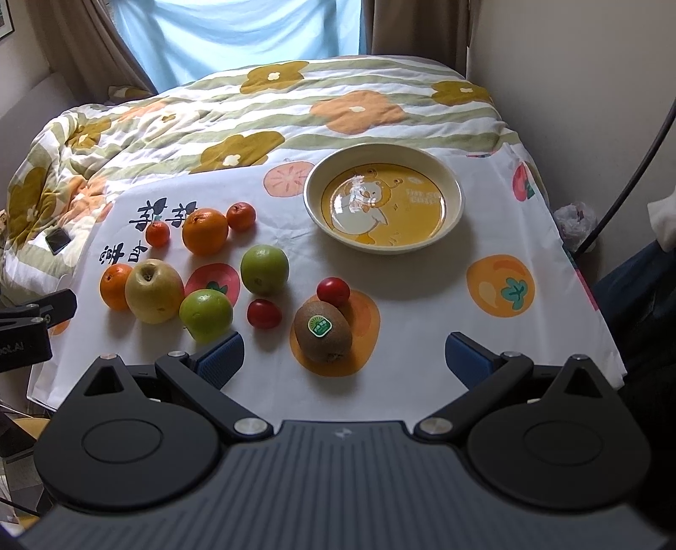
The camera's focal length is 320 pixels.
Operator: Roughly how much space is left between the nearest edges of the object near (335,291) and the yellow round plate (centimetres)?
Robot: 4 cm
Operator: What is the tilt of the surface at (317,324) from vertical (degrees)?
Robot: 84 deg
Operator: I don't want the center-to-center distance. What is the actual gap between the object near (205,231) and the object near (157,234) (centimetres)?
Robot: 5 cm
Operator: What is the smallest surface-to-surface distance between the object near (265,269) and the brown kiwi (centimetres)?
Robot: 4 cm
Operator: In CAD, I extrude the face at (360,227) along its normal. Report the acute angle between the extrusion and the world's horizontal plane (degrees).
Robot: 89 deg
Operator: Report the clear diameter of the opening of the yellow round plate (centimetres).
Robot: 19 cm
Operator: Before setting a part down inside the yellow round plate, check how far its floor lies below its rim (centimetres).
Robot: 3 cm
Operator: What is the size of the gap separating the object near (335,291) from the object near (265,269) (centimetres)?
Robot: 3 cm
